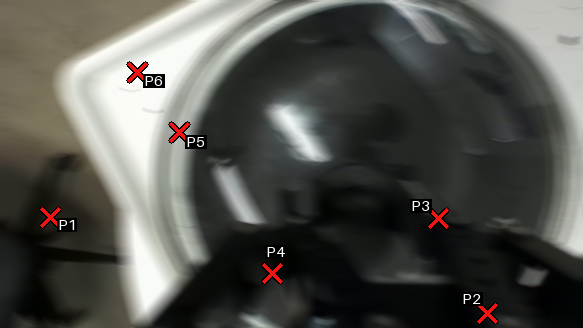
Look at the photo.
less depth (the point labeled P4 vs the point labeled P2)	point labeled P2
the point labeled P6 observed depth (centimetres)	33.3
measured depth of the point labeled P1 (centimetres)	127.6
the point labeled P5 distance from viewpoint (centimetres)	23.7
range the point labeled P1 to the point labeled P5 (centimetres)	135.7
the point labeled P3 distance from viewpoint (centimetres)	13.0
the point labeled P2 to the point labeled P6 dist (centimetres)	34.9
